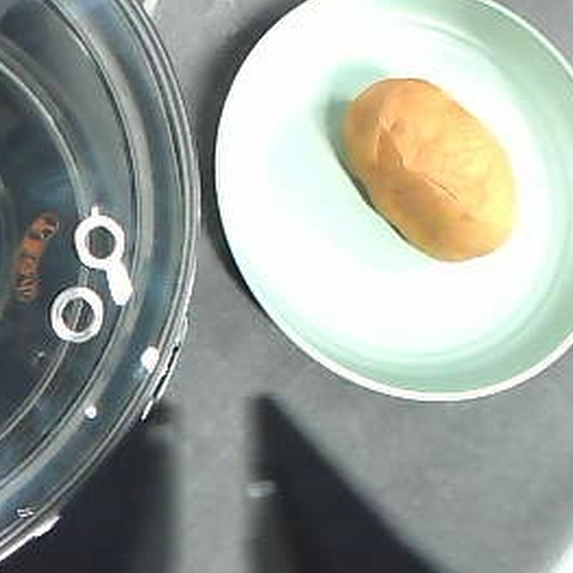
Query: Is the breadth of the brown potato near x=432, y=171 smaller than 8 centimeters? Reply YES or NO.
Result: YES
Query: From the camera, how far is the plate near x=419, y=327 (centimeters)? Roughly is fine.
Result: 48 centimeters
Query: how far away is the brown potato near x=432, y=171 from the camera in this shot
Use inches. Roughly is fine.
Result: 17 inches
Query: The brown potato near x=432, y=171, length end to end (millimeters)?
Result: 93 millimeters
